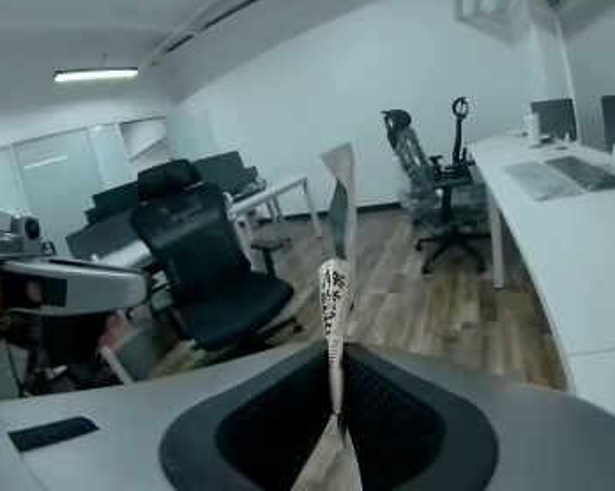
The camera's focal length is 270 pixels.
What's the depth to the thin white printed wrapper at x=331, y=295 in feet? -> Along the camera's viewing axis, the thin white printed wrapper at x=331, y=295 is 0.4 feet out.
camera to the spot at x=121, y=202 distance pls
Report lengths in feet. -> The spot at x=121, y=202 lies at roughly 6.1 feet from the camera.
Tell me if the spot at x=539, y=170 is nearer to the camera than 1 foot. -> no
